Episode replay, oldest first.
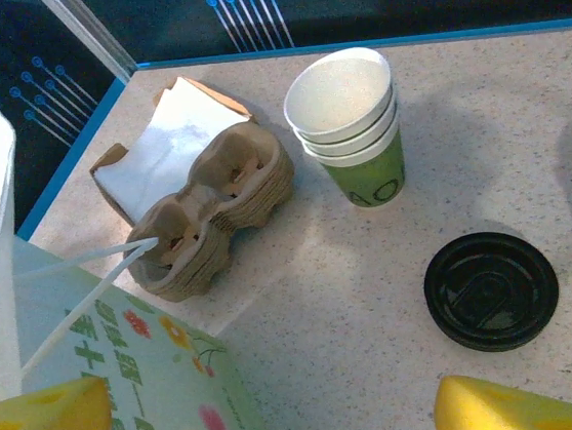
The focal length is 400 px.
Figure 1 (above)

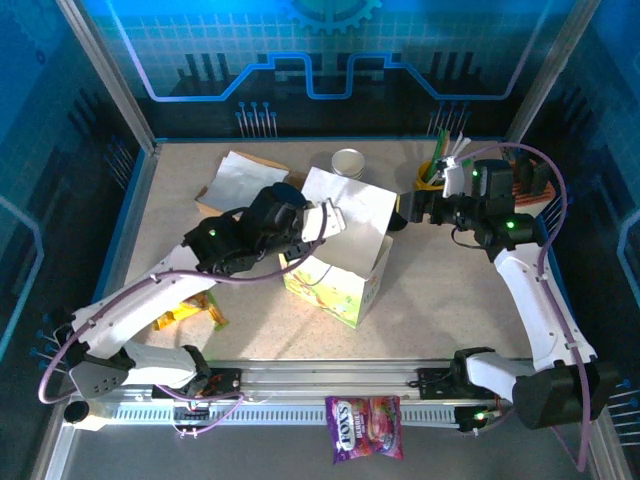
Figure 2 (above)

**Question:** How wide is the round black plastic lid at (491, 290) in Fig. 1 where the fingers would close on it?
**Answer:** 4 inches

